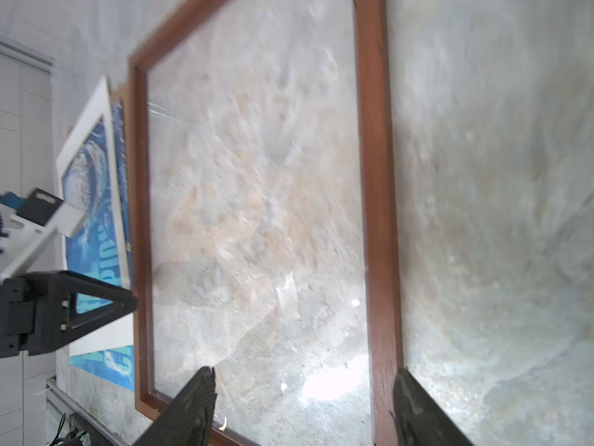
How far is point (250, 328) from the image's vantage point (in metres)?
0.229

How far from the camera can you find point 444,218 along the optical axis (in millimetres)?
143

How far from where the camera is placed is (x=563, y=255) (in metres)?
0.112

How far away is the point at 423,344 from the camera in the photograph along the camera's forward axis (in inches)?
5.66

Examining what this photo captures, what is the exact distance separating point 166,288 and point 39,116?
2.242 feet

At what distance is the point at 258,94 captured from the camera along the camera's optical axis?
0.779 ft

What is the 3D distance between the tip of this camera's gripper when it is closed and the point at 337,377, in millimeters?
102

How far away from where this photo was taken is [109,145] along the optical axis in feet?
1.399

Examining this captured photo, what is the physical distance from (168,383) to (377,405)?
0.273 m

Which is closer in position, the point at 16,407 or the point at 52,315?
the point at 52,315

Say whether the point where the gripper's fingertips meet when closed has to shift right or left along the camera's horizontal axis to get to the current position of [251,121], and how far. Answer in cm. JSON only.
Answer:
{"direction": "left", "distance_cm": 4.5}

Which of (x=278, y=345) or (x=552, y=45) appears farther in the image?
(x=278, y=345)

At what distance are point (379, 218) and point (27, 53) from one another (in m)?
0.937

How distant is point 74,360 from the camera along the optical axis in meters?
0.510

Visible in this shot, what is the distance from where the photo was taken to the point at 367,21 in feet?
0.567

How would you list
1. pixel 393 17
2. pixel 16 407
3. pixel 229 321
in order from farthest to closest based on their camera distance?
pixel 16 407 > pixel 229 321 > pixel 393 17

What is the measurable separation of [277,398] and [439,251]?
0.173 m

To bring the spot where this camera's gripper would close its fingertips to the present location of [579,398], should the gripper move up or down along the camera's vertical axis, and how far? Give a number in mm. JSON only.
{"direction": "down", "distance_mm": 19}

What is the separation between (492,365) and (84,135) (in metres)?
0.667

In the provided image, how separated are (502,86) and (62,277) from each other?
384 millimetres

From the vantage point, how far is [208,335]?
0.264 m

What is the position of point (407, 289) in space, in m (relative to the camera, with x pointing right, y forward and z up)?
(0.070, 0.151, -0.040)

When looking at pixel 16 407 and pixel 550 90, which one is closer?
pixel 550 90

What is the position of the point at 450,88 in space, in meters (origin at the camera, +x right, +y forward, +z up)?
(0.089, 0.145, 0.072)

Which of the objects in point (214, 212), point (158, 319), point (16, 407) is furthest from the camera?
point (16, 407)

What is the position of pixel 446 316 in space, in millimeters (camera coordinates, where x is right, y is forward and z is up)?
(87, 138, -51)

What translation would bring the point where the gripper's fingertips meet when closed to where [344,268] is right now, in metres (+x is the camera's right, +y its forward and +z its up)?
(0.032, 0.087, 0.025)
